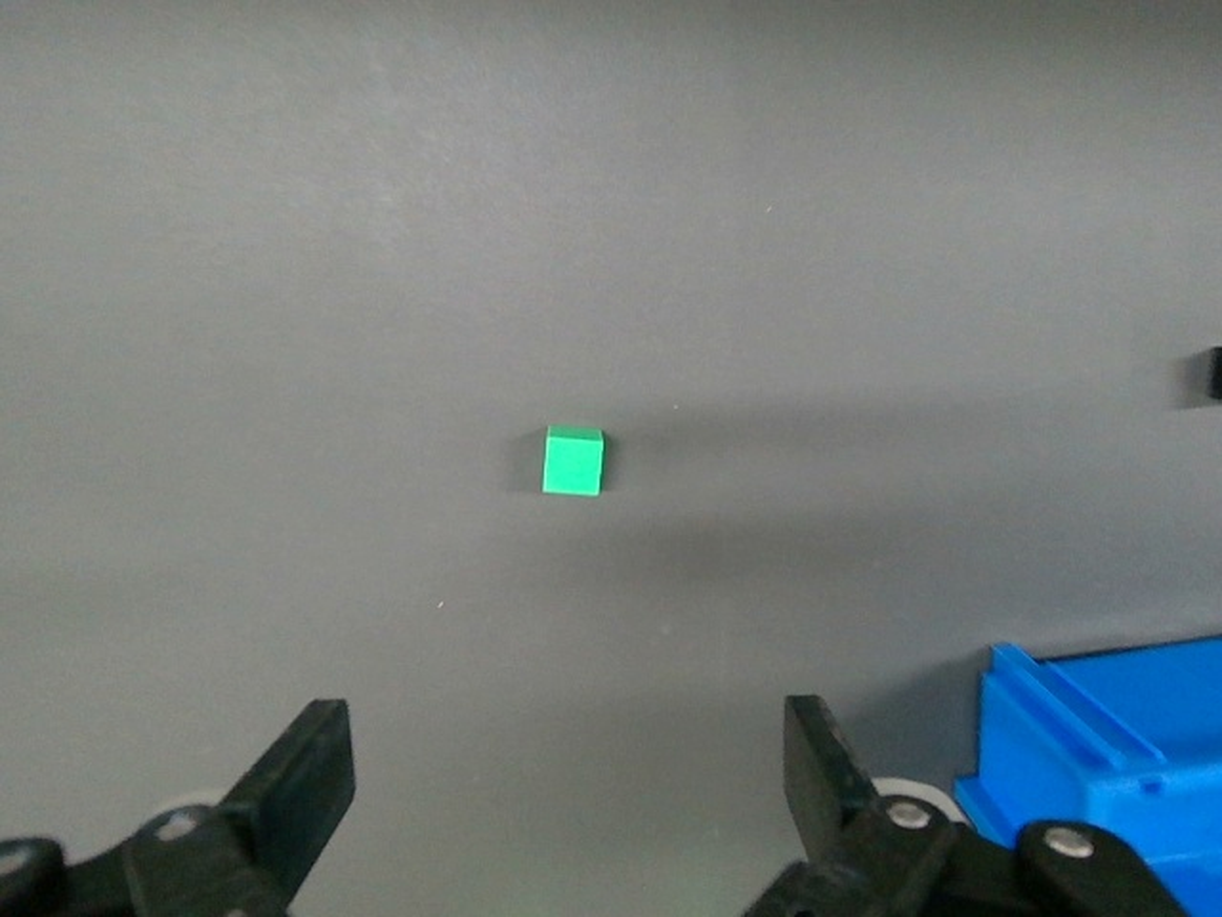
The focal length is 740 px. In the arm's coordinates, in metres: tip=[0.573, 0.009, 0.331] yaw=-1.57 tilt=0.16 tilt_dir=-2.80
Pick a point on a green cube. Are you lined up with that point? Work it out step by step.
Green cube: at (575, 447)
Spot straight below the gripper: (573, 449)
Offset right in the picture ≈ 0.001 m
Offset up in the picture ≈ 0.001 m
Picture right, in the arm's axes = (cos(yaw), sin(yaw)) = (cos(-1.57), sin(-1.57)) = (0.001, -1.000)
Picture up, in the arm's axes = (-sin(yaw), cos(yaw)) = (1.000, 0.001)
Move = offset right × picture right + offset up × picture up = 0.001 × (0.001, -1.000) + 0.001 × (1.000, 0.001) = (0.001, -0.001) m
Target = tip + move = (0.573, 0.009) + (0.001, -0.001) = (0.574, 0.008) m
Distance to move = √(0.001² + (-0.001)²) = 0.001 m
Lined up (within 0.02 m)? 0.001 < 0.02, so yes
